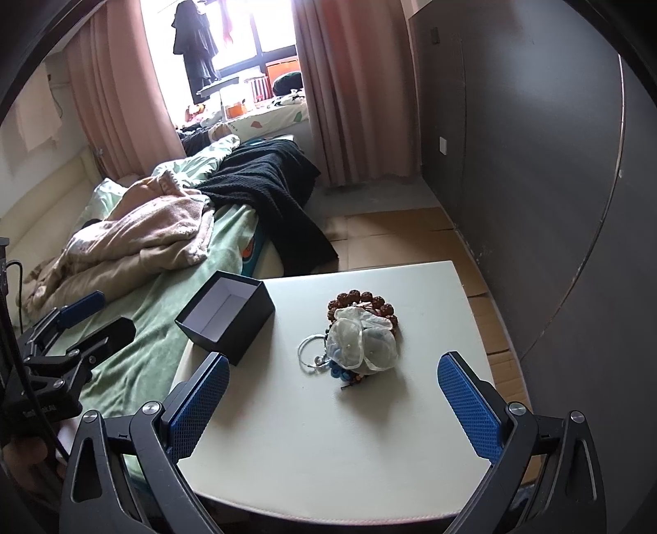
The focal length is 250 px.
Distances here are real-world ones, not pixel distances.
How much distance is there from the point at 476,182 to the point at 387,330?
881mm

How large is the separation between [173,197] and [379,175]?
1343mm

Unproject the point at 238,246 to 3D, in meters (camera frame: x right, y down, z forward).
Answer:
(-0.243, -0.094, 0.620)

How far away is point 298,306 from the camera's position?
0.386 m

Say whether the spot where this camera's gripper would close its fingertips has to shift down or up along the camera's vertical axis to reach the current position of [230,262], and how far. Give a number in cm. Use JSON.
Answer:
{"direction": "up", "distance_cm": 8.4}

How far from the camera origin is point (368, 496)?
0.602 ft

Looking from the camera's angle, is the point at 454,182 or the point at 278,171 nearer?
the point at 278,171

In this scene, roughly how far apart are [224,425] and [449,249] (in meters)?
1.096

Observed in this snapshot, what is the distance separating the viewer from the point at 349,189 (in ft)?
5.375

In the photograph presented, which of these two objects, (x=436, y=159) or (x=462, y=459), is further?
(x=436, y=159)

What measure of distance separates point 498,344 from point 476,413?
81.8 cm

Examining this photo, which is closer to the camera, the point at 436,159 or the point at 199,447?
the point at 199,447

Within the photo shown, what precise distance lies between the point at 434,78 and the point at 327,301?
1.307m

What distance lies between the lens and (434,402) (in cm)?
24.3

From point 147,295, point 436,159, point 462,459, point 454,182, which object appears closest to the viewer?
point 462,459

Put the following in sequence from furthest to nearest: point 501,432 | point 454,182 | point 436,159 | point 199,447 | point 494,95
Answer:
1. point 436,159
2. point 454,182
3. point 494,95
4. point 199,447
5. point 501,432

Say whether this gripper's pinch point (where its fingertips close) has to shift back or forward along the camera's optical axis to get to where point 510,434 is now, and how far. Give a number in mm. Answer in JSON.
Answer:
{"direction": "back", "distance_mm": 77}

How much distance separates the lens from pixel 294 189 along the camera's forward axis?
3.681 feet

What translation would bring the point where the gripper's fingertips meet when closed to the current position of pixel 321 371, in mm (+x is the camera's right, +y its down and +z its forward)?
(-15, 74, 173)

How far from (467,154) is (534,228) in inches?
20.20

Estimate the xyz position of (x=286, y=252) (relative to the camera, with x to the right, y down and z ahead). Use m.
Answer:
(-0.173, -0.114, 0.932)

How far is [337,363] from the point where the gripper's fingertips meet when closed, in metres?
0.162

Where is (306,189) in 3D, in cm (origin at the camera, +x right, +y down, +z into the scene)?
(-12.9, -47.5, 122.5)

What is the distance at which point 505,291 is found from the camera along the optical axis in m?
0.727

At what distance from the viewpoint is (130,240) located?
1.640ft

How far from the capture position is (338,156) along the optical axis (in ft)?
4.788

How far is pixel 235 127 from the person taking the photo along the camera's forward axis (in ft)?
4.653
